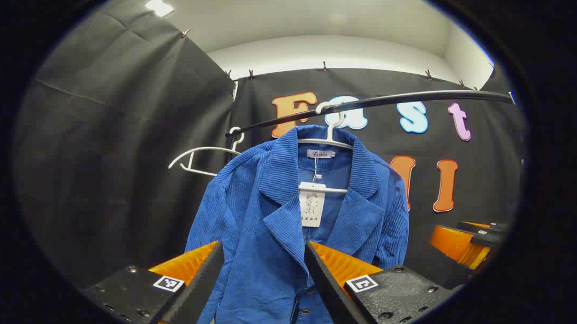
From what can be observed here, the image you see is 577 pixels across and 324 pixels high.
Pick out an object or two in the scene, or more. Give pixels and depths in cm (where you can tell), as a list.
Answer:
- white hanger [331, 140]
- black rail [380, 100]: 26.3 cm

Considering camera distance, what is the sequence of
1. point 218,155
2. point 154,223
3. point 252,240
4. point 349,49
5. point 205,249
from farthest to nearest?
point 349,49
point 218,155
point 154,223
point 252,240
point 205,249

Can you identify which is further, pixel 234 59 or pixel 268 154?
pixel 234 59

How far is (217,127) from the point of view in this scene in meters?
1.015

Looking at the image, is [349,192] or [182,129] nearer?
[349,192]

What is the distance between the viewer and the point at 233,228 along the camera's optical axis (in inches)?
10.54

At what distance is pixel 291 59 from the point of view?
1648 mm

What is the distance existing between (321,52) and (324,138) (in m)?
1.930

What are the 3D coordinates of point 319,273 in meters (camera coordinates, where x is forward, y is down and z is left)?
(0.097, 0.090, -0.026)

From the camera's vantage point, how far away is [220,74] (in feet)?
3.313

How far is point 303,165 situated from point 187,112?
30.28 inches

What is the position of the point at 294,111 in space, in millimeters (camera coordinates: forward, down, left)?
(966, -336, -41)

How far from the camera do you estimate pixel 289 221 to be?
26.0 cm

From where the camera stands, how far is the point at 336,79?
94.8 centimetres

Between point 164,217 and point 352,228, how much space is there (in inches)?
30.14

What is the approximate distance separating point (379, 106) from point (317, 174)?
0.778 meters

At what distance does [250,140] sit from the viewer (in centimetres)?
100.5

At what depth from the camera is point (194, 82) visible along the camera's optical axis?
2.546 feet
